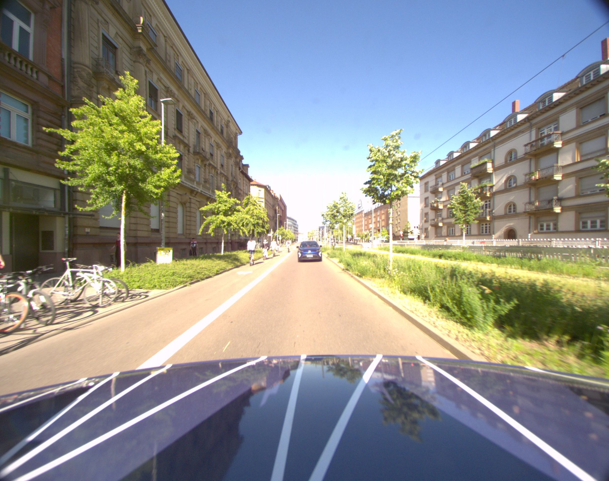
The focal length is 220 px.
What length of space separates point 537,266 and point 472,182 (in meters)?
28.2

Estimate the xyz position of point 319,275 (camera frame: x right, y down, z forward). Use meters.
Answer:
(0.72, 1.71, 10.76)

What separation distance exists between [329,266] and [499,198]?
28554 millimetres

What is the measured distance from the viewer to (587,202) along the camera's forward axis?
19796 mm

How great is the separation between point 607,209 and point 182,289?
3123 cm

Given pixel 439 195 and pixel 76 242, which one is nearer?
pixel 76 242

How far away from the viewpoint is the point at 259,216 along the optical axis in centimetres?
2681

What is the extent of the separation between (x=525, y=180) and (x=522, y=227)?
5.32 meters

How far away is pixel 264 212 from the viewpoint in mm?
27695

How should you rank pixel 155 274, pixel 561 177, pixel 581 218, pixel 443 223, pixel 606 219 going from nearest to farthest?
pixel 155 274 < pixel 606 219 < pixel 581 218 < pixel 561 177 < pixel 443 223

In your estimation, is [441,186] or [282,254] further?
[441,186]

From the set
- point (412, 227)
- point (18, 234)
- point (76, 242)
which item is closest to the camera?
point (18, 234)

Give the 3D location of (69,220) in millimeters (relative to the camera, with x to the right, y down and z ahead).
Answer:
(-10852, -931, 10316)

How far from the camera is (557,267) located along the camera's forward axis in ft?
34.4

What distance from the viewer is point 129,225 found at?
548 inches

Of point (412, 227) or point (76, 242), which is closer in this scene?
point (76, 242)

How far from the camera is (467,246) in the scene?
18.2m

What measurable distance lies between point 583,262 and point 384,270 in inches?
430

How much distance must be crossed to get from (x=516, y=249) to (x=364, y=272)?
13.2 m

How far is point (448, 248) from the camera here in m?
21.5

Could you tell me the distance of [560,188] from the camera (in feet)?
71.9

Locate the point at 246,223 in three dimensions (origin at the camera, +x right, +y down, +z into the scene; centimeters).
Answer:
(-685, -198, 2613)

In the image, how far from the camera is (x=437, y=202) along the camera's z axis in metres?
42.9
